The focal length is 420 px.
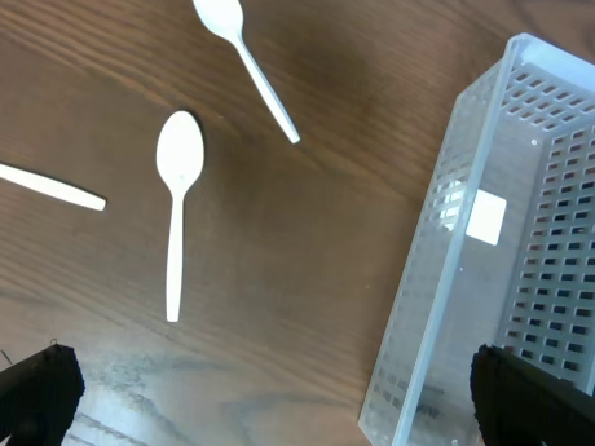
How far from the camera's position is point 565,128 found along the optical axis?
0.40 meters

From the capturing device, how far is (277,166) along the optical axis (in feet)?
1.19

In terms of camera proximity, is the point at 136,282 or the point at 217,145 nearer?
the point at 136,282

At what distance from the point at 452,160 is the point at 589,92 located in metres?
0.12

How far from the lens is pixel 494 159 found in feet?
1.34

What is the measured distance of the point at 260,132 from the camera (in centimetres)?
36.3

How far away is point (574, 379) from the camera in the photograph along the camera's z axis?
311 mm

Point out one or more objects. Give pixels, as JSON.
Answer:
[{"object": "clear container", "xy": [527, 247]}]

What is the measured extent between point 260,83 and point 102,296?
8.69 inches

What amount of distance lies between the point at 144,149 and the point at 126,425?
219 mm

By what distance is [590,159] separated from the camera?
0.37 meters

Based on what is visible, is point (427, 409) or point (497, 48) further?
point (497, 48)

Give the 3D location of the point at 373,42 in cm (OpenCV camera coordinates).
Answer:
(7.0, -17.0, 39.8)

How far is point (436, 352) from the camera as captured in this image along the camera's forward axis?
37.5 cm

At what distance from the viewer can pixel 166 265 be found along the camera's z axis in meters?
0.33

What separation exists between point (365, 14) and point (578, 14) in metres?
0.24

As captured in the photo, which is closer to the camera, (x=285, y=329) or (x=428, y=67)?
(x=285, y=329)

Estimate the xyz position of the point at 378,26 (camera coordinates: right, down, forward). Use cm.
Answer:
(7.6, -18.6, 40.1)
